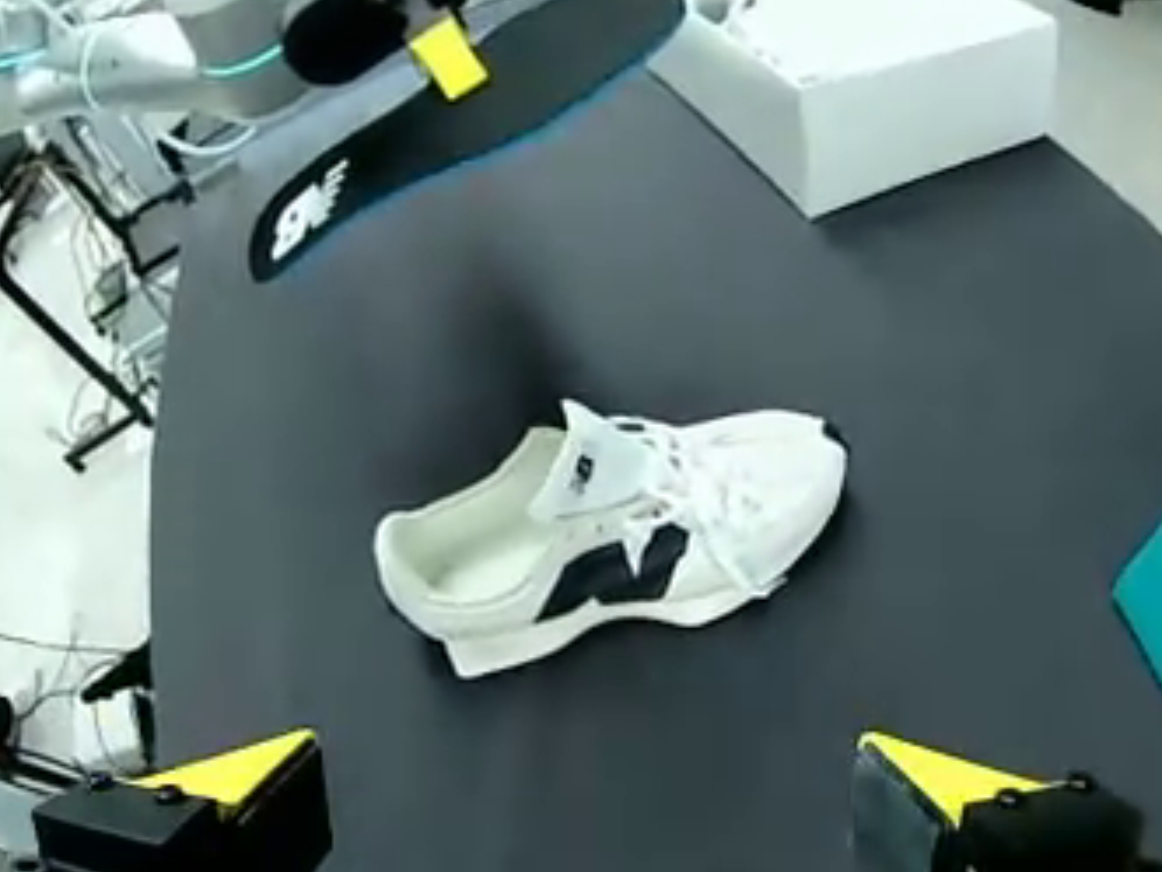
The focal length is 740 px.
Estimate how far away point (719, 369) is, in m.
0.544
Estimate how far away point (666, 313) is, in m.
0.587
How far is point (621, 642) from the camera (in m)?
0.455
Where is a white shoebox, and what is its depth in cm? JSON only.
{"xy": [845, 57], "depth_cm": 49.8}
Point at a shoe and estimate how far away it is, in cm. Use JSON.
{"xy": [614, 520], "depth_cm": 39.4}
